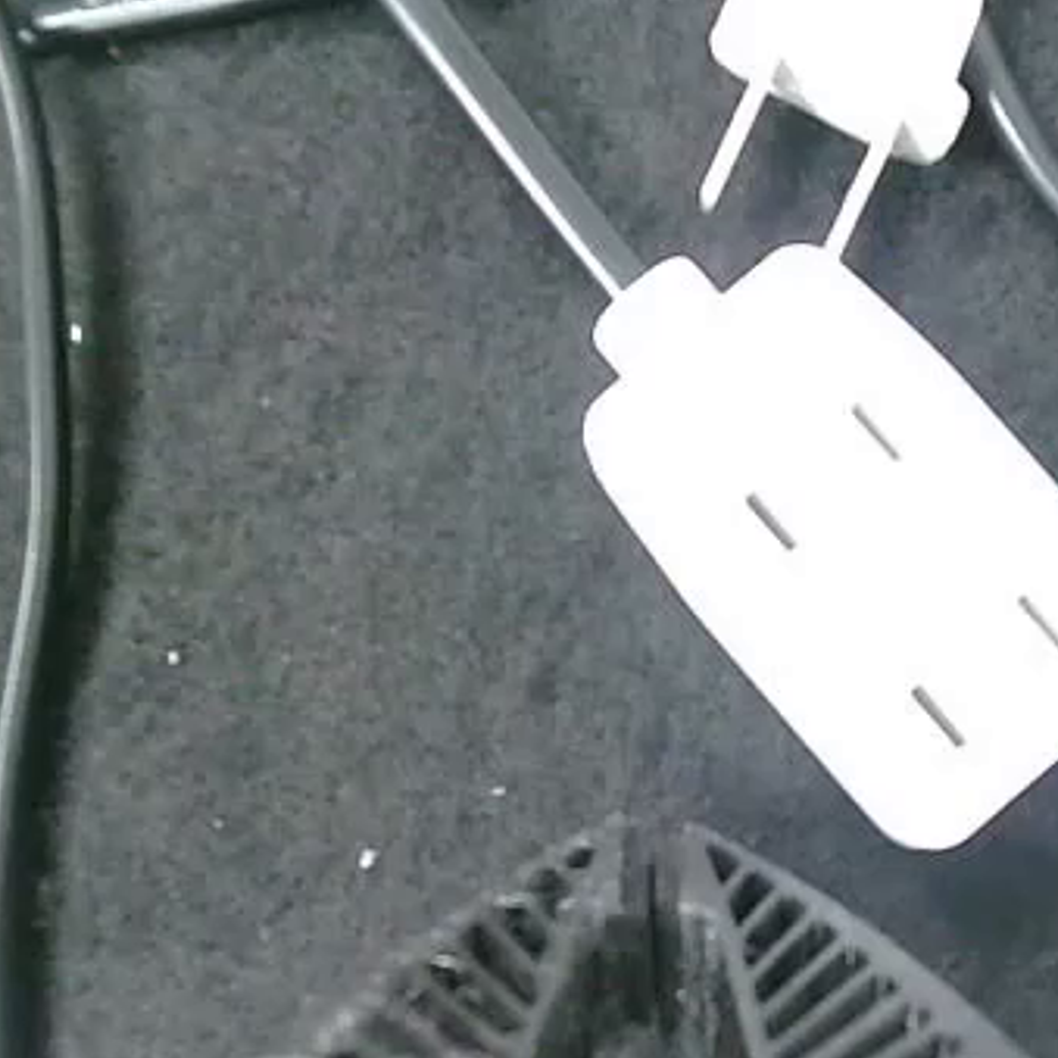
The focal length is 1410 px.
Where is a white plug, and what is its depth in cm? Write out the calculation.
Location: (856, 32)
Edge pixels: (747, 88), (965, 101)
Size in pixels = √((965 - 747)² + (101 - 88)²) = 218 px
Actual size ≈ 2.1 cm
Distance from the camera = focal length × actual size / size in pixels = 1410 × 2.1 / 218 = 13.6 cm
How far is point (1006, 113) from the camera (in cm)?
13.9
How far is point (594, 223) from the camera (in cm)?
13.6
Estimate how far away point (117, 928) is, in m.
0.136
